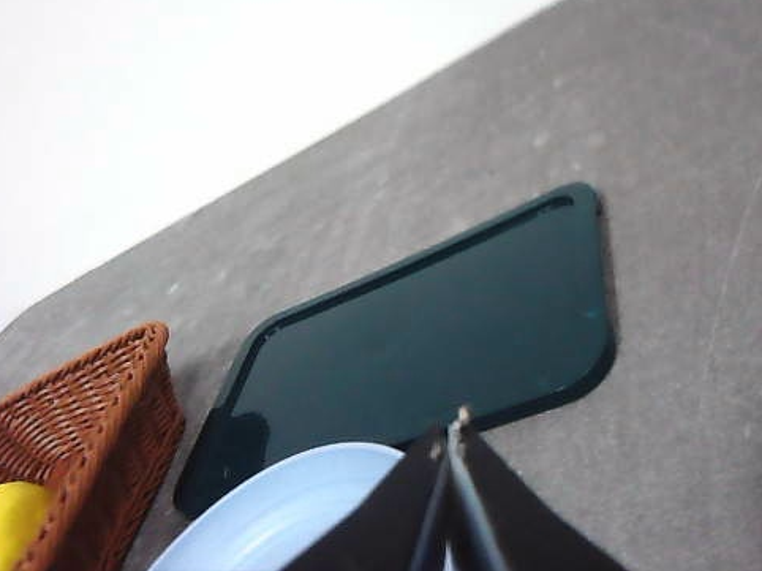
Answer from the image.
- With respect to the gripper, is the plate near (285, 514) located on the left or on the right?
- left
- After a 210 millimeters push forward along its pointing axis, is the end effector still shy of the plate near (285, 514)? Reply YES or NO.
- NO
